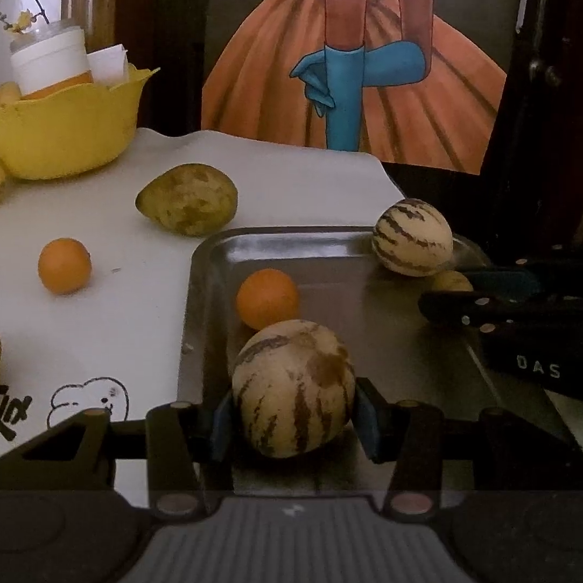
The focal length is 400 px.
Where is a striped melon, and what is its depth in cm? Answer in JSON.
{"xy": [292, 383], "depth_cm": 12.9}
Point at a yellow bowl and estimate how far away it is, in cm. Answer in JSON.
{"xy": [76, 130], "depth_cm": 31.0}
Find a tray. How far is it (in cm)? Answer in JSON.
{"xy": [351, 295], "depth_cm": 24.5}
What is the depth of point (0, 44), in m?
0.315
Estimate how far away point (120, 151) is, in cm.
38.2
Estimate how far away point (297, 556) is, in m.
0.046
